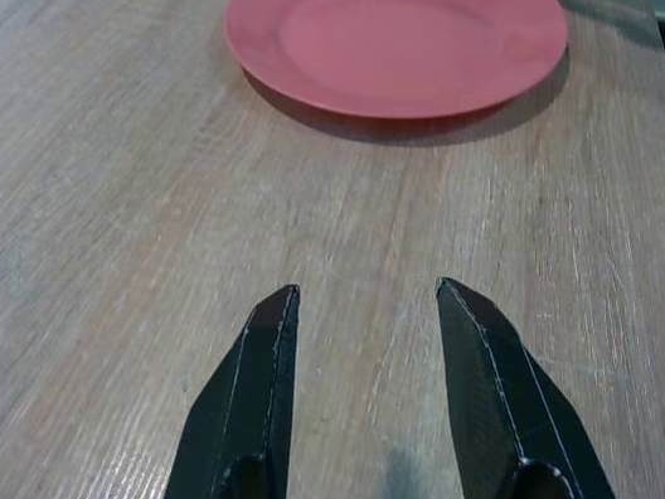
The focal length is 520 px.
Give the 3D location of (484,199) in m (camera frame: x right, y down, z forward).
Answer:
(0.075, -0.025, 0.257)

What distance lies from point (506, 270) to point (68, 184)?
226mm

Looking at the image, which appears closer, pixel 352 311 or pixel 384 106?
pixel 352 311

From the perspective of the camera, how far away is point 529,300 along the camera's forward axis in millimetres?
223

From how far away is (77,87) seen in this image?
320 millimetres

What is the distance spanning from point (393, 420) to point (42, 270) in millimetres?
171

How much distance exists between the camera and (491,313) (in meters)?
0.093

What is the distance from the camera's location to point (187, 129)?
11.49 inches

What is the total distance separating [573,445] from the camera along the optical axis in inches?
2.77

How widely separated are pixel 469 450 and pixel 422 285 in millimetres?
144

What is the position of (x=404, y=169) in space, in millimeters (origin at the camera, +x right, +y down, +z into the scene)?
(38, -42, 270)

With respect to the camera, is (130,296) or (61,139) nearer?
(130,296)

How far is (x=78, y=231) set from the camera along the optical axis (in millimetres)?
247

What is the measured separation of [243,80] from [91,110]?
0.095m

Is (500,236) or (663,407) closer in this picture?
(663,407)

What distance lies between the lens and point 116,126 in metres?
0.295

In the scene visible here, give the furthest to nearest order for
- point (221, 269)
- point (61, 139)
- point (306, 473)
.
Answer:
point (61, 139) → point (221, 269) → point (306, 473)

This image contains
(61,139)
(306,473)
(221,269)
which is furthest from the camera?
(61,139)

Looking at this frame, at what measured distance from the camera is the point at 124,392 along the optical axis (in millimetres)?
197

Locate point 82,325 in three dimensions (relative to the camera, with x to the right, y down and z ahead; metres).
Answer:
(-0.107, 0.032, 0.215)

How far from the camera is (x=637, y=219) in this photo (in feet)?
0.816

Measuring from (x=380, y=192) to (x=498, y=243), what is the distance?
0.203ft

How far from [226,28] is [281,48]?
0.039m
